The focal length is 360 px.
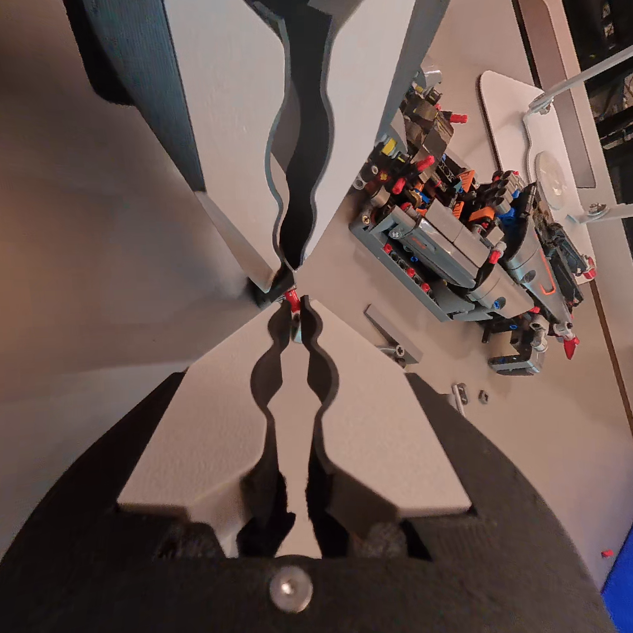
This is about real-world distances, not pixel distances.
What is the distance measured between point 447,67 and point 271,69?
328 mm

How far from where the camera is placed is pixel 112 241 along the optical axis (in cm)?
15.1

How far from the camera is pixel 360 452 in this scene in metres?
0.073

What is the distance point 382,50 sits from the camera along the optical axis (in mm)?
103

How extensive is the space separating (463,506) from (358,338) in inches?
2.10

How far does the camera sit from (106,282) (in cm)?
14.6

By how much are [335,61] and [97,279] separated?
116 millimetres

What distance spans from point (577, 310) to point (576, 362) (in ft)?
0.199

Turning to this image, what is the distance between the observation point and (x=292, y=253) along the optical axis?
14.7 cm

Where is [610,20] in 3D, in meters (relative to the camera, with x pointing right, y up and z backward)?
(1.205, 1.215, -1.670)

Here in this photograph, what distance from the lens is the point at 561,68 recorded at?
521mm

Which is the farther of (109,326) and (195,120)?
(109,326)

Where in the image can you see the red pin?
[292,300]

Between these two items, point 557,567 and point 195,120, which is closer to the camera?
point 557,567

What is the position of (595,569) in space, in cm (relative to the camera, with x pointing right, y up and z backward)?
(25.0, -23.0, -33.3)

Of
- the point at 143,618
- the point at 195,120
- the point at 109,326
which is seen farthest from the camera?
the point at 109,326

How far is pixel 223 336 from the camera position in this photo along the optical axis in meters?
0.172

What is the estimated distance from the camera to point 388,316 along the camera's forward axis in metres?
0.240
